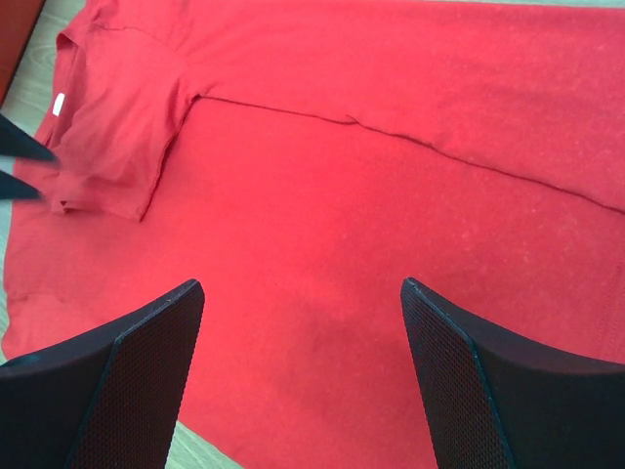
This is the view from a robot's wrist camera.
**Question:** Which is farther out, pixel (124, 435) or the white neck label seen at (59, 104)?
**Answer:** That's the white neck label seen at (59, 104).

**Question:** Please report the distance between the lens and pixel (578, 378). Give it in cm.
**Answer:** Somewhere near 4.9cm.

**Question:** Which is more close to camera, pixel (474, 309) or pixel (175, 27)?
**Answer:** It's pixel (474, 309).

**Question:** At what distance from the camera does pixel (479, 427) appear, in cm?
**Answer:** About 8.0cm from the camera.

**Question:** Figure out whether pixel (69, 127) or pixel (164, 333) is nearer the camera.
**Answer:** Going with pixel (164, 333).

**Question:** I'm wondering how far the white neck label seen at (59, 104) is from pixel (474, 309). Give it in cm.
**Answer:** Straight line: 48.8cm.

